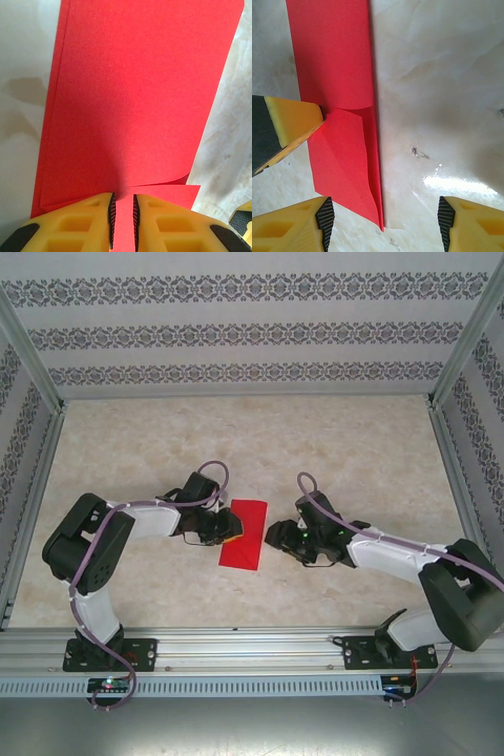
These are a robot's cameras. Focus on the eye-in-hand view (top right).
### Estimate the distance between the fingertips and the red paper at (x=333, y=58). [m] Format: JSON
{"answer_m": 0.110}

